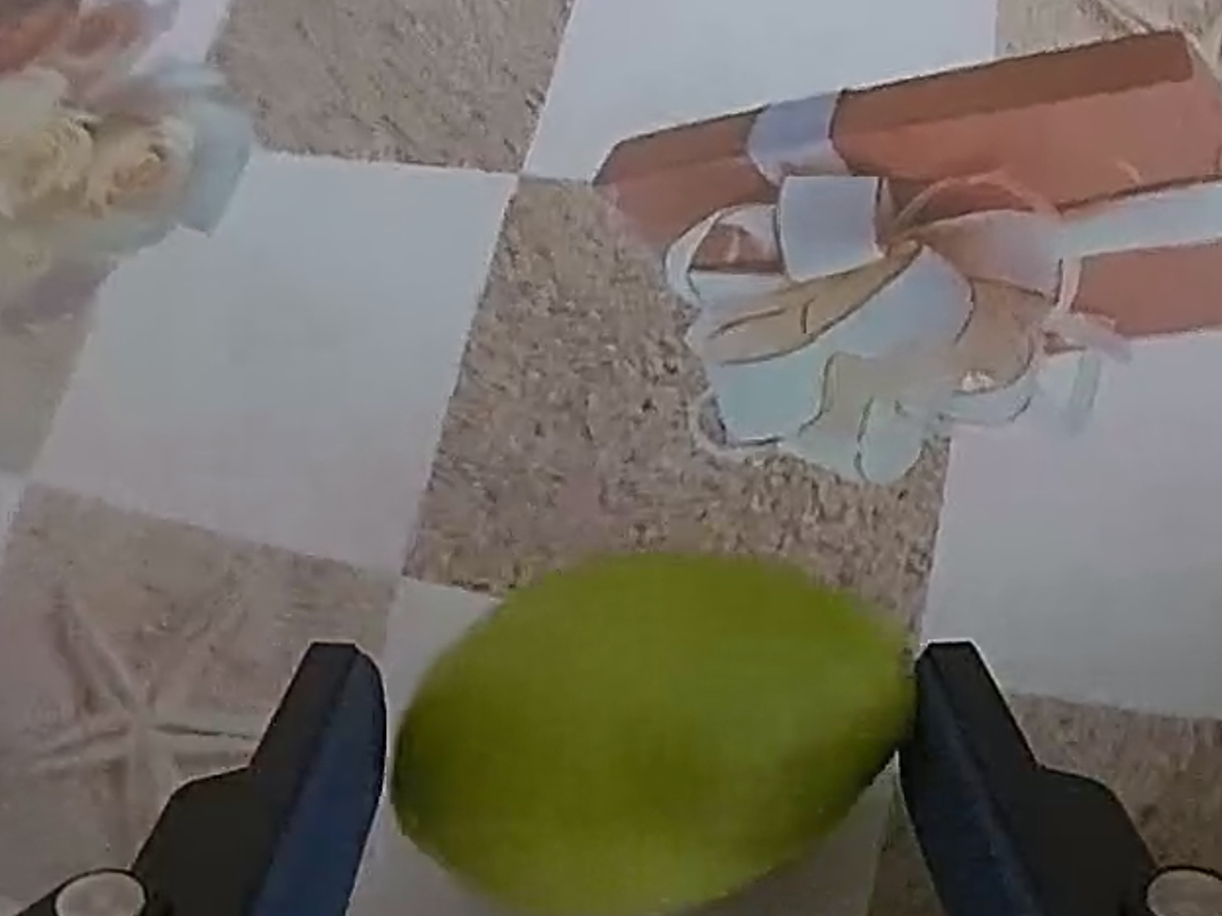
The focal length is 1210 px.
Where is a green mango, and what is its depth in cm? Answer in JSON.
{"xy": [642, 736], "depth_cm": 10.7}
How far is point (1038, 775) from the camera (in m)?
0.095
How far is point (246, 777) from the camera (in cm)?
9.4
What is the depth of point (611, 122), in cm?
17.7
